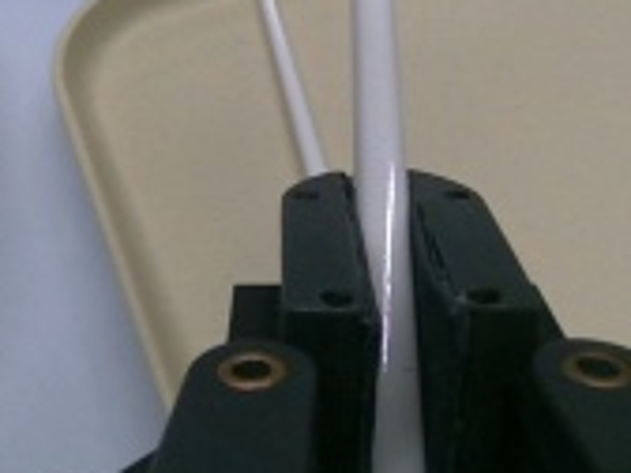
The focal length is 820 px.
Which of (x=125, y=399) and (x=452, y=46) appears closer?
(x=125, y=399)

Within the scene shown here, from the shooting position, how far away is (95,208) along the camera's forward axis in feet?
0.640

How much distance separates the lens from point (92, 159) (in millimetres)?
189

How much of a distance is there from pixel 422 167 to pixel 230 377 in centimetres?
13.6

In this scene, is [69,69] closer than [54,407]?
No

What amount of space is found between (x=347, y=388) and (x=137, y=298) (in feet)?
0.326

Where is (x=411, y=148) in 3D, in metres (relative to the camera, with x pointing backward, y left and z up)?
(-0.202, -0.024, 0.022)

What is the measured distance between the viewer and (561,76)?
0.216 m

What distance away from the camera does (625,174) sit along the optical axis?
0.200 meters

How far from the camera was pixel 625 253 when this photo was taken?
18.8 centimetres

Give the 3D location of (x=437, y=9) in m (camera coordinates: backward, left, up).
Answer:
(-0.229, -0.035, 0.065)

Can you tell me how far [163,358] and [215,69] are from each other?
86 millimetres

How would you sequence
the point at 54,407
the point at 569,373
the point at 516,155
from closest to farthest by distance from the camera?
the point at 569,373
the point at 54,407
the point at 516,155

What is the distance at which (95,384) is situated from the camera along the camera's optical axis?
17.2cm

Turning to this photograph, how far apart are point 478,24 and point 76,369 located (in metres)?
0.140

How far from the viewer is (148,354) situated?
0.163m

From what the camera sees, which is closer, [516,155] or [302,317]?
[302,317]

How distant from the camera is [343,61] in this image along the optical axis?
0.217 metres

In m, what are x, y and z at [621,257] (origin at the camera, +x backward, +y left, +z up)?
(-0.187, -0.069, -0.005)

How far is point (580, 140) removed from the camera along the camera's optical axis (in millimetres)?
205

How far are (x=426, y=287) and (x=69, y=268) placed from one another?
4.77 inches

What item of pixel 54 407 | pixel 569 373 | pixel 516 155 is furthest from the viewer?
pixel 516 155
